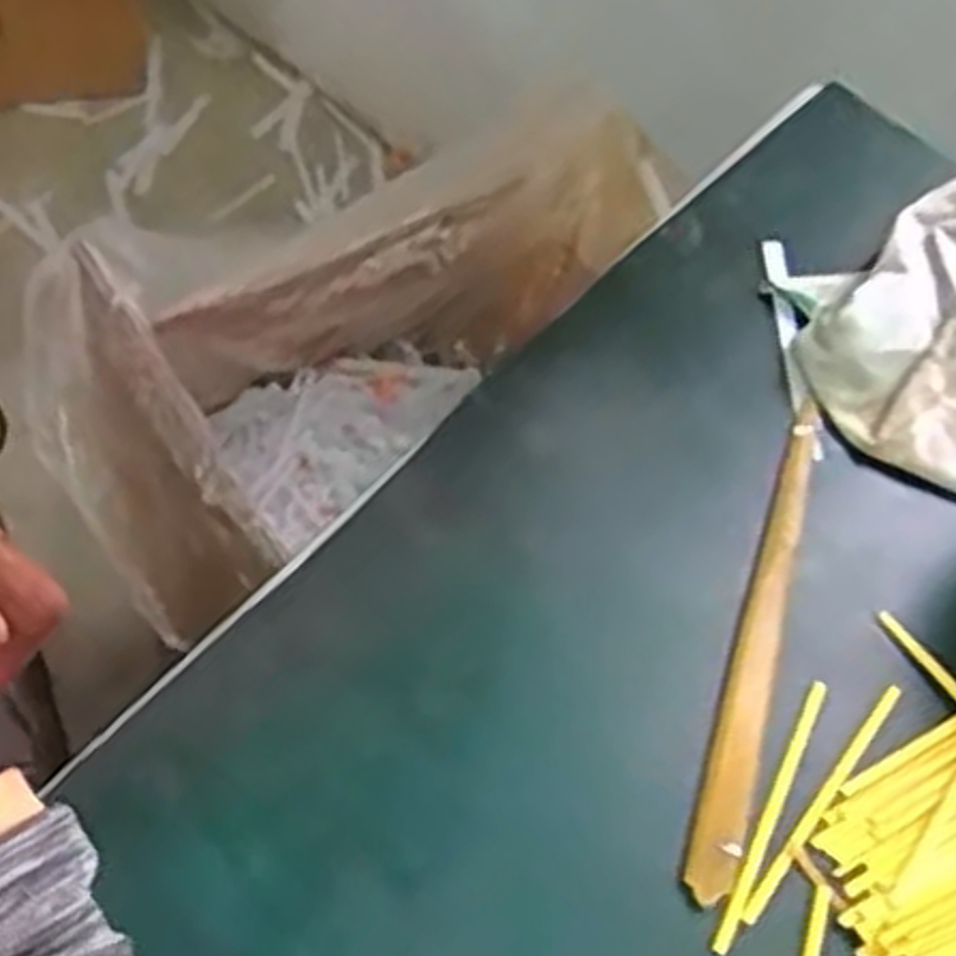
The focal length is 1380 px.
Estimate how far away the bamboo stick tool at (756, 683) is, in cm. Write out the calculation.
Edge pixels: (812, 405), (702, 907)
Actual size parallel to the image plane ≈ 18.9 cm
Size in the image = √((812 - 702)² + (907 - 405)²) = 514 px
Depth = focal length · actual size / size in the image = 1380 · 18.9 / 514 = 50.7 cm
